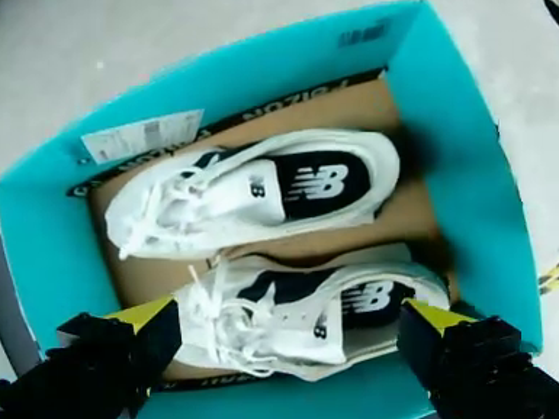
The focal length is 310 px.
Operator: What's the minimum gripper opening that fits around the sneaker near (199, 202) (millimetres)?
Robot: Best guess: 72 mm.
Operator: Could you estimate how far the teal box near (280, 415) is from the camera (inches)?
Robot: Close to 8.4 in.
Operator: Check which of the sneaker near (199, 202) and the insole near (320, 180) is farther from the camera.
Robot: I think the insole.
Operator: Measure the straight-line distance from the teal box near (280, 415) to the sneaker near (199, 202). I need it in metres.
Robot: Estimated: 0.194 m.
